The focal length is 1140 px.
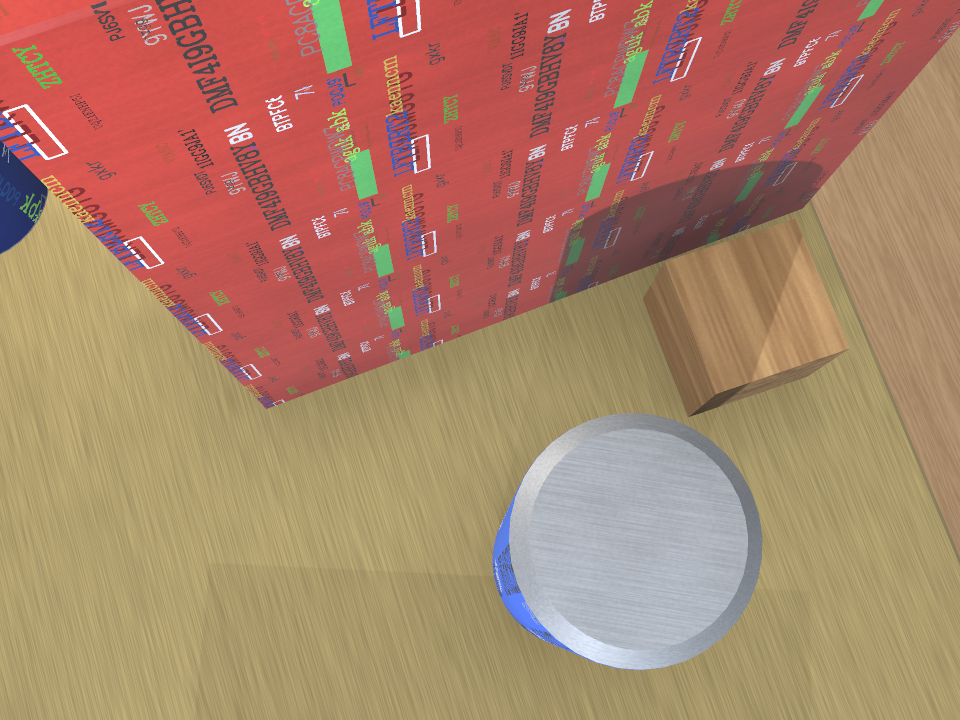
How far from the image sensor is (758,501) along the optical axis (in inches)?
14.54

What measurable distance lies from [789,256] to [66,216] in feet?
0.78

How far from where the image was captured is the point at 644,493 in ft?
0.77

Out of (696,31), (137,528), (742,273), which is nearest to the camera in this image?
(696,31)

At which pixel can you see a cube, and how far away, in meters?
(743, 317), 0.338 meters

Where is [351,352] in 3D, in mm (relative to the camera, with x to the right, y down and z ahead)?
(-39, -2, 344)

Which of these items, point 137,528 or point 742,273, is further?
point 137,528

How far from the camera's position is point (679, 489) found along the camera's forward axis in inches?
9.27

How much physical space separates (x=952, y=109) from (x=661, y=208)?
1.13 metres

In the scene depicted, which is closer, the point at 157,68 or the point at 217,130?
the point at 157,68

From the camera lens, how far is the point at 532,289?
13.95 inches

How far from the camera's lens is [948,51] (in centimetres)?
132.3

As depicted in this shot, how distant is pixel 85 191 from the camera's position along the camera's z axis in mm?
181

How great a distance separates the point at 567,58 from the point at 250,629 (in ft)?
0.74

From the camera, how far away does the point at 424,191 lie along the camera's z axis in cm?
23.8

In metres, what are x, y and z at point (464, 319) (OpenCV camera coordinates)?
(-0.005, -0.013, 0.358)

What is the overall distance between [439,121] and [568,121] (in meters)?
0.04

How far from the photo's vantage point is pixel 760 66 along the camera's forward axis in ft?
0.80
